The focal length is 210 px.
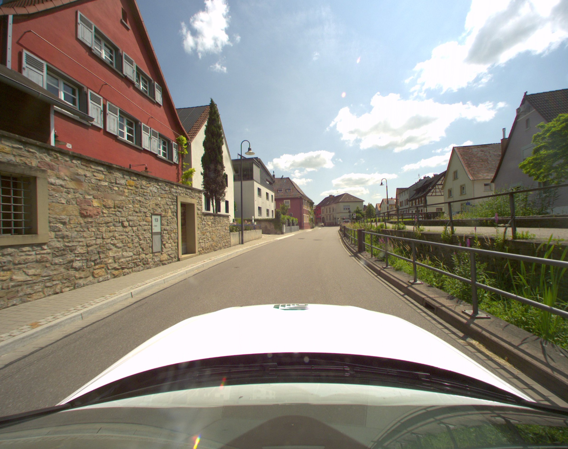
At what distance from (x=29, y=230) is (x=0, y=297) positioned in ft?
3.84

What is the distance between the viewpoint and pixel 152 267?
6.74 m

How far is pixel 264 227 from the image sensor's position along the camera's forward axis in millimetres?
27850

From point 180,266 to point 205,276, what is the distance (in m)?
1.51

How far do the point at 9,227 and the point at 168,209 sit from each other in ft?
12.4

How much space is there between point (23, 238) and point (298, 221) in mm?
43755

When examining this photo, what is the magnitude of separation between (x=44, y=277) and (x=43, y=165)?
6.93 feet

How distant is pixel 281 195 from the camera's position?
47097mm

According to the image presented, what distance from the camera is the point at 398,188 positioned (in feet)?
246

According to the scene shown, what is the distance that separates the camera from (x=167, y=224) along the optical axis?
7460 mm

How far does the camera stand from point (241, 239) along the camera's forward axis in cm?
1486

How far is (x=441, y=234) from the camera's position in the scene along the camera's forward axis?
21.3ft

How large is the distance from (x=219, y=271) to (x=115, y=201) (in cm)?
332

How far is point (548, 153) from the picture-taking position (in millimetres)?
10314

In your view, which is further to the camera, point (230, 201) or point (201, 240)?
point (230, 201)

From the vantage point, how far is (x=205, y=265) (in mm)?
7752

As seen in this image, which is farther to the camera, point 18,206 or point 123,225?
point 123,225

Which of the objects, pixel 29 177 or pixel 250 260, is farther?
pixel 250 260

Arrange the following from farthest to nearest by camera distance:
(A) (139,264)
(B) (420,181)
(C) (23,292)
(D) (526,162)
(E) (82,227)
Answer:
(B) (420,181), (D) (526,162), (A) (139,264), (E) (82,227), (C) (23,292)

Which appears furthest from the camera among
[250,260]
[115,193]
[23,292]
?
[250,260]

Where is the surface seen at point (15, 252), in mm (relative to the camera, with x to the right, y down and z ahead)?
(-4720, 494, 3680)

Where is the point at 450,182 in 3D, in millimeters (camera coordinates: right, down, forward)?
(27902, -6882, 36502)

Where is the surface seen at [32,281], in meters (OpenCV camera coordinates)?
(-4.66, 1.05, 3.88)
